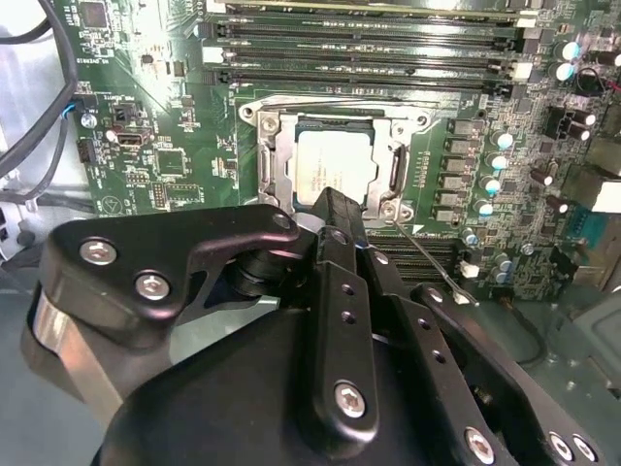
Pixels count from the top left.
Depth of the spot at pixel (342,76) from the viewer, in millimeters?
About 199mm

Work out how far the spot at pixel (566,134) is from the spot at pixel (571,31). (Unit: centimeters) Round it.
About 5cm

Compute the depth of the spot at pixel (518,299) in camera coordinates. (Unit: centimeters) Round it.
About 27cm

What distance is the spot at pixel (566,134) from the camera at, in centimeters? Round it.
About 21cm

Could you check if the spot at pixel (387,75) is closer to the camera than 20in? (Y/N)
Y

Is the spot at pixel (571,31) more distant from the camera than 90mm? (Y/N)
Y

